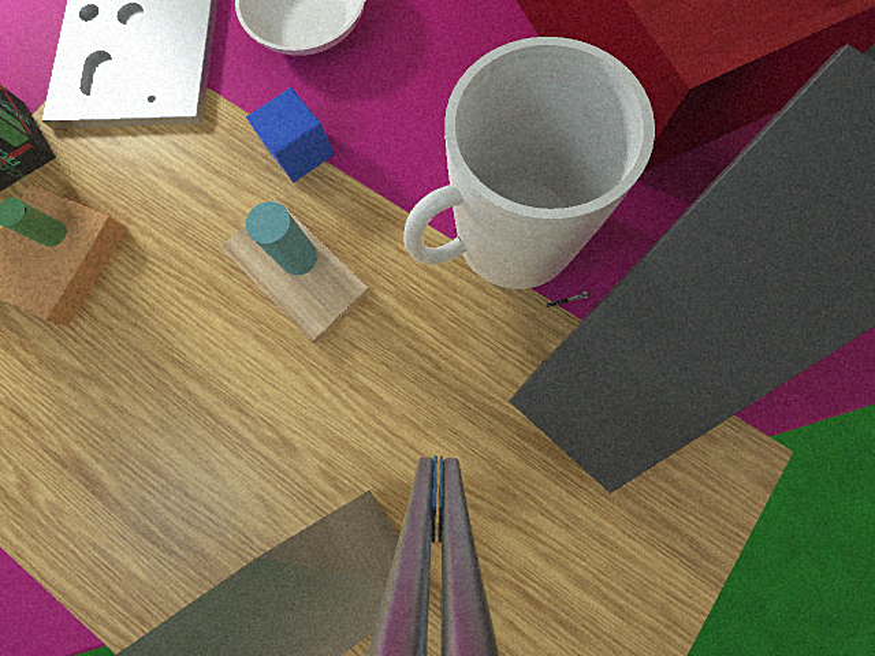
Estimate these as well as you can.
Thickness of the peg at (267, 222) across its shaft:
1.0in
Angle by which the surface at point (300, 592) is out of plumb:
22 degrees
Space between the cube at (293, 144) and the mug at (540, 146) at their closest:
3.9in
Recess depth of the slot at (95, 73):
0.2in
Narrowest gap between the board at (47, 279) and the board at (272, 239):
3.0in
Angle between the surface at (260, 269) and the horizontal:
0 degrees
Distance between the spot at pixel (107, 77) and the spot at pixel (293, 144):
7.2in
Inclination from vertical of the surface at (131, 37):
90 degrees
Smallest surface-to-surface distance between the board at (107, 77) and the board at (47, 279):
2.2in
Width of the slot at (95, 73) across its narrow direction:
0.8in
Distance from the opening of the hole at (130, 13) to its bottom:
0.2in
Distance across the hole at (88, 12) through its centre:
0.7in
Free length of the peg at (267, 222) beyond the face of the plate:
2.0in
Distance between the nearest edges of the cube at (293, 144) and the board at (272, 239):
0.7in
